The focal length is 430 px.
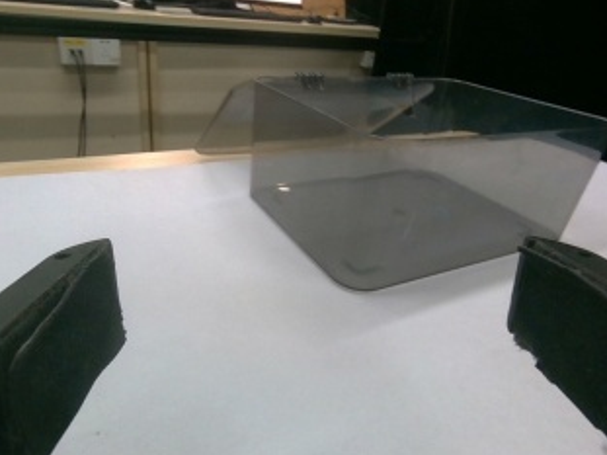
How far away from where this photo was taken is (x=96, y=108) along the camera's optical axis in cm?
132.0

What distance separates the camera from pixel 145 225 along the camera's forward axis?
0.304 metres

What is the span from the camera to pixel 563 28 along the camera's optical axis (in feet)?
4.126

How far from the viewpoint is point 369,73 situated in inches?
72.12

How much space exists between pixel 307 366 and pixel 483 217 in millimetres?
163

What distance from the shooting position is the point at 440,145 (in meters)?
0.236

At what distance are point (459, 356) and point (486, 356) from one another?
16 millimetres

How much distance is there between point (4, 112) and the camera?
118.7 cm

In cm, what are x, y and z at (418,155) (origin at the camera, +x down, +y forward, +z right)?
(-3.9, 23.1, 6.1)

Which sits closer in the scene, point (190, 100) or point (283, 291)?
point (283, 291)

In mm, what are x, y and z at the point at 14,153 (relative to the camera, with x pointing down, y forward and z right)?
(-232, 1254, -903)

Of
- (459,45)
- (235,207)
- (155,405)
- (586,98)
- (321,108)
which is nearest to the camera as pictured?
(155,405)

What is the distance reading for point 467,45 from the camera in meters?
1.453

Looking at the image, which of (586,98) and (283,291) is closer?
(283,291)

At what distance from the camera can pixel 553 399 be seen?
0.698 ft

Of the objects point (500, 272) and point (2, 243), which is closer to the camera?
point (2, 243)

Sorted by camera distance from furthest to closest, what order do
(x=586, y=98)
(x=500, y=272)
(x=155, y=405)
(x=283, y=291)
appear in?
(x=586, y=98) → (x=500, y=272) → (x=283, y=291) → (x=155, y=405)

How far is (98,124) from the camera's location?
134.7cm

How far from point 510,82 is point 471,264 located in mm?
1343

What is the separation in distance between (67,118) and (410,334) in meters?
1.378

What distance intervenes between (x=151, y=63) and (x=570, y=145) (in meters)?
1.347

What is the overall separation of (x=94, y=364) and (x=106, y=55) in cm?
140.7

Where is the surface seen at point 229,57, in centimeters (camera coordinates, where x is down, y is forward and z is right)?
(-60.6, 149.6, -26.7)
